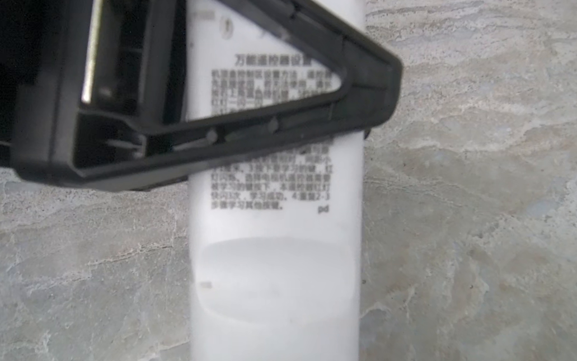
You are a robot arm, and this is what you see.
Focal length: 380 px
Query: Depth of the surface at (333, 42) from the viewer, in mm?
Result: 96mm
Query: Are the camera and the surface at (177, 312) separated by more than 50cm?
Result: no
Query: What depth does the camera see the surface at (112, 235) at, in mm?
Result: 244mm
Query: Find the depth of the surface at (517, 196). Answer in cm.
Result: 24.2cm
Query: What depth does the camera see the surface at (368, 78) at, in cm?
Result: 9.7cm
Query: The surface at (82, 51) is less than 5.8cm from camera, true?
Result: no
